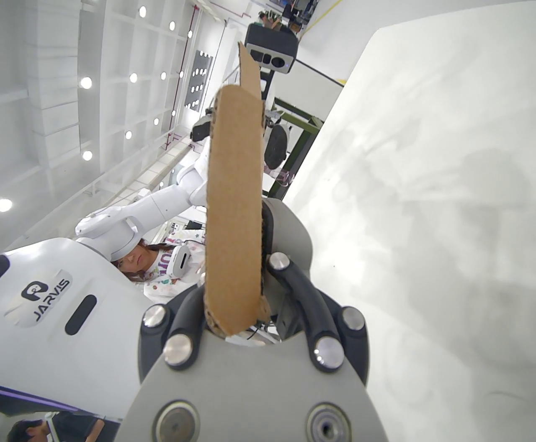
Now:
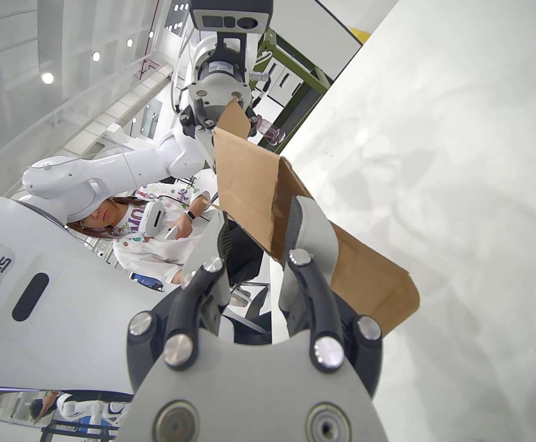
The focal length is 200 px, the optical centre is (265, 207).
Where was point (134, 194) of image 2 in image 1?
[164, 241]
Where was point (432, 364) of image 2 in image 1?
[435, 329]
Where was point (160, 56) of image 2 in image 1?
[182, 129]
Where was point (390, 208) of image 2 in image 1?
[378, 206]
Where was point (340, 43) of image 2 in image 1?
[328, 92]
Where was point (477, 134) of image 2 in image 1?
[428, 132]
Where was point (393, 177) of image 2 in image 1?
[375, 181]
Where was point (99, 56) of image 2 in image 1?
[131, 134]
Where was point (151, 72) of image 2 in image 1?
[175, 142]
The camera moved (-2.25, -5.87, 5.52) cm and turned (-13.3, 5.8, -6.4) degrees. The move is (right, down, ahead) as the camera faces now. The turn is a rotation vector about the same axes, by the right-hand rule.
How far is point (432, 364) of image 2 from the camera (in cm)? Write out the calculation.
Match in image 1: (435, 329)
Lens distortion: too large to triangulate
Estimated depth ≈ 17.2 cm
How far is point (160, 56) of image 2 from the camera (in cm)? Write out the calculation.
Match in image 1: (182, 129)
Lens distortion: too large to triangulate
Estimated depth ≈ 545.1 cm
